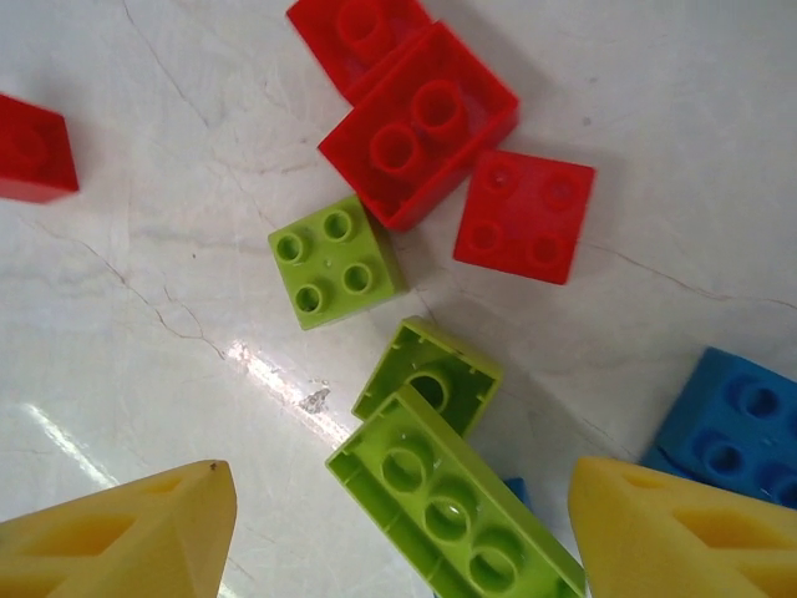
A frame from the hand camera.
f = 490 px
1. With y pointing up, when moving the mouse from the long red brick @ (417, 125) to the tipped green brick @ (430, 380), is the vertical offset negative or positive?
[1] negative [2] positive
[1]
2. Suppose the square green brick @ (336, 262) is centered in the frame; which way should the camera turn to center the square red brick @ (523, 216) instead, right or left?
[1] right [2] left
[1]
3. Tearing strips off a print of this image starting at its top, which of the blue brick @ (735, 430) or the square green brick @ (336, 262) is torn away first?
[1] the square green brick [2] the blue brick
[1]
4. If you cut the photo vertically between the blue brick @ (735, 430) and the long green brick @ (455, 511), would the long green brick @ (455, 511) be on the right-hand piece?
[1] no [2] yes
[1]
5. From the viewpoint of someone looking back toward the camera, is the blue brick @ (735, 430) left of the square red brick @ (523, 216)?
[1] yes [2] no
[1]
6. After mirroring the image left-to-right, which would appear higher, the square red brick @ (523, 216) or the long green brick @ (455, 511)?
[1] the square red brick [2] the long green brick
[1]
